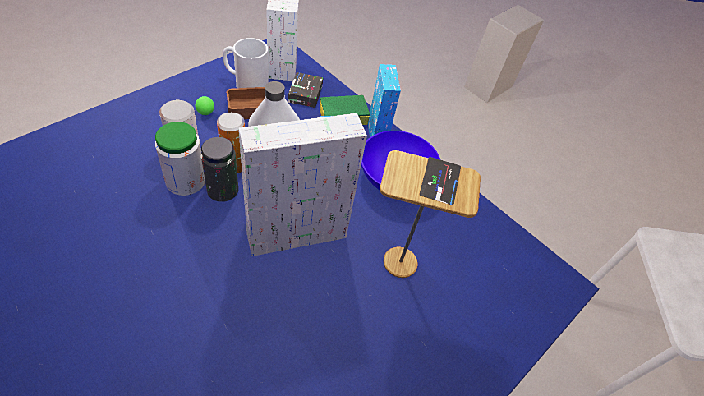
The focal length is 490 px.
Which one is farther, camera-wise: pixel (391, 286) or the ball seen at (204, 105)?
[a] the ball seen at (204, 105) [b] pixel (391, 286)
a
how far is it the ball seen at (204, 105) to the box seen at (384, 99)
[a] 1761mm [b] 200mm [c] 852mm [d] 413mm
d
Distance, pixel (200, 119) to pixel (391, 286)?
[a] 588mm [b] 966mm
a
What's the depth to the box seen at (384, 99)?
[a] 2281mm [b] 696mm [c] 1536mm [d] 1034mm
d
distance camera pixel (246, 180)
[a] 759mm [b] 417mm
a
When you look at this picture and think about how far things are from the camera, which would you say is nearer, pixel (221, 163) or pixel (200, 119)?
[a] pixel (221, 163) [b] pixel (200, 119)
a
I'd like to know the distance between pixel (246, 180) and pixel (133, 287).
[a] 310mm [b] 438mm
a
